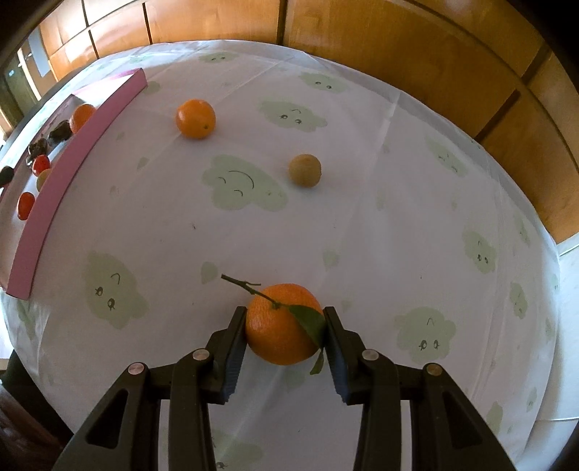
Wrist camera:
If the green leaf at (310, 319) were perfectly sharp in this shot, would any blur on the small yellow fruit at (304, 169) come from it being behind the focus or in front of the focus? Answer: behind the focus
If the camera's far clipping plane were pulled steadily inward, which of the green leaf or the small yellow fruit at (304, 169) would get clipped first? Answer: the small yellow fruit
